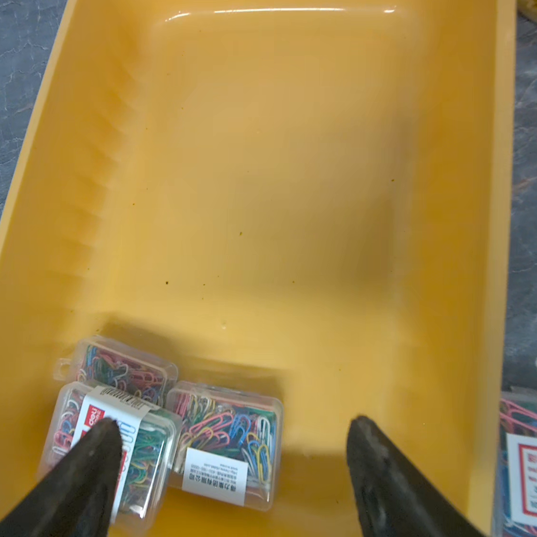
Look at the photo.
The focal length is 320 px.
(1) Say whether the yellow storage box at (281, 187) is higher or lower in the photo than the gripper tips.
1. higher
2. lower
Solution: 1. higher
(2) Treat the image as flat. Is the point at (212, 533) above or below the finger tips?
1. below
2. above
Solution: 1. below
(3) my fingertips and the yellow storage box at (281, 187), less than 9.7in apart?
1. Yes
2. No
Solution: 1. Yes
